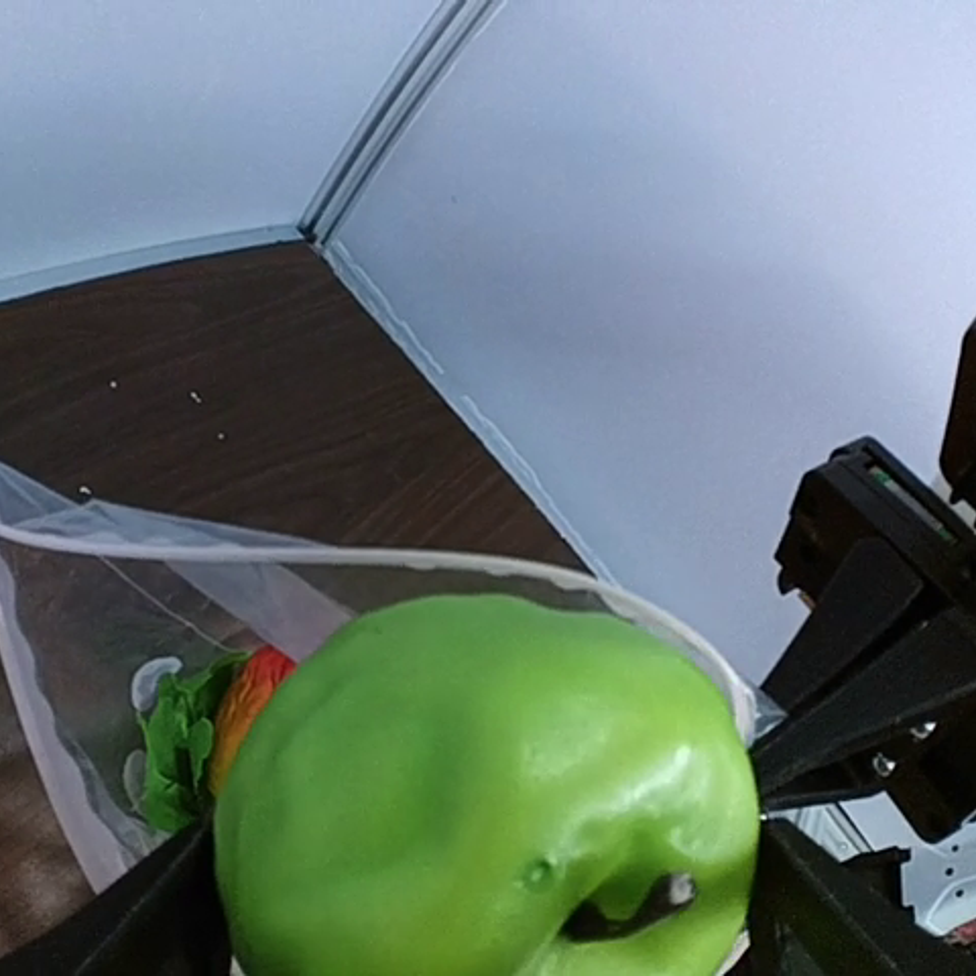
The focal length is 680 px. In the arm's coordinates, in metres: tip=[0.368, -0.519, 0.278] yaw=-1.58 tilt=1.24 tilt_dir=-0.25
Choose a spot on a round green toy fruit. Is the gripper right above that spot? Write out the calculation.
Round green toy fruit: at (493, 787)
Spot straight below the gripper: (492, 862)
Error right in the picture ≈ -0.020 m
Error up in the picture ≈ 0.000 m
Picture right, in the arm's axes = (cos(yaw), sin(yaw)) = (cos(-1.58), sin(-1.58)) = (-0.009, -1.000)
Picture up, in the arm's axes = (-sin(yaw), cos(yaw)) = (1.000, -0.009)
Move = error right × picture right + error up × picture up = -0.020 × (-0.009, -1.000) + 0.000 × (1.000, -0.009) = (0.000, 0.020) m
New position = tip + move = (0.368, -0.519) + (0.000, 0.020) = (0.368, -0.499) m
Distance to move = √(0.000² + 0.020²) = 0.02000 m
Lined up (within 0.02 m)? 0.02000 ≥ 0.02, so no
